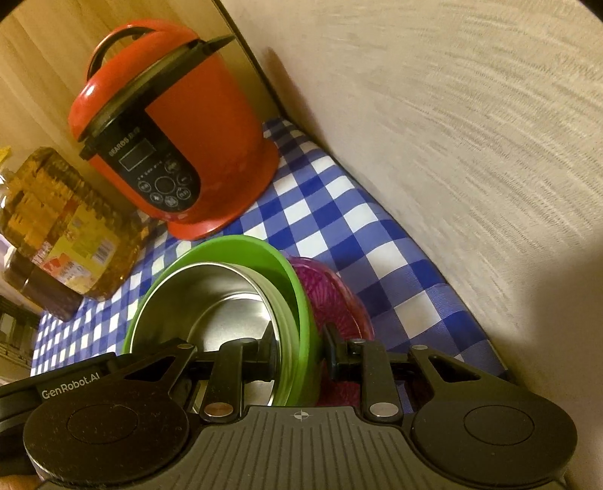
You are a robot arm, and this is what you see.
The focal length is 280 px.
How much more remote from the camera is the steel bowl at pixel (211, 298) than the point at (136, 331) (centimeters)? Answer: Approx. 2.8 cm.
Any idea how far the steel bowl at pixel (211, 298) is from the point at (136, 331) (centimeters)? Answer: Approx. 5.4 cm.
Guess how far the point at (267, 257) is from the lens. [centimeters] Answer: Approx. 15.2 cm.
What's the depth of the point at (211, 114) in this frame (centimeters)? Answer: Approx. 25.4 cm.
hey which is further back, the point at (114, 109) or the point at (479, 196) Answer: The point at (114, 109).
What is the depth value of the point at (403, 362) (centimeters)? Answer: Approx. 8.5 cm.
